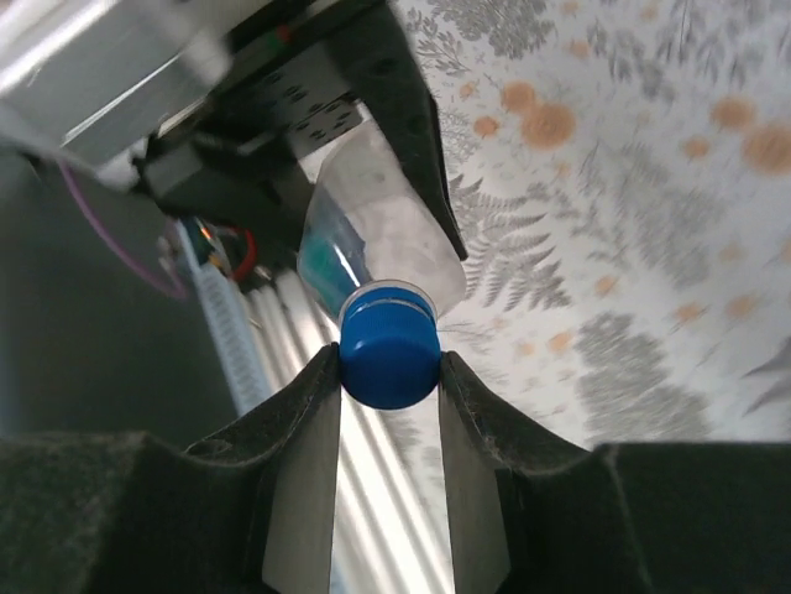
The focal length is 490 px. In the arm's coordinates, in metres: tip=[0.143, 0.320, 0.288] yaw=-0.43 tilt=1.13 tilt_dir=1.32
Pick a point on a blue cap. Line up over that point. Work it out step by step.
Blue cap: at (389, 349)
Spot straight below the gripper: (512, 389)
Offset right in the picture ≈ 0.004 m
Offset up in the picture ≈ 0.001 m
Picture right, in the arm's axes = (cos(yaw), sin(yaw)) = (cos(-0.43), sin(-0.43)) = (0.909, -0.417)
Picture up, in the arm's axes = (-sin(yaw), cos(yaw)) = (0.417, 0.909)
Move = offset right · picture right + offset up · picture up = 0.004 · (0.909, -0.417) + 0.001 · (0.417, 0.909) = (0.004, -0.001) m
Target = tip + move = (0.143, 0.320) + (0.004, -0.001) = (0.147, 0.319) m
Distance to move = √(0.004² + (-0.001)²) = 0.004 m
Lined up already (within 0.02 m)? 0.004 < 0.02, so yes
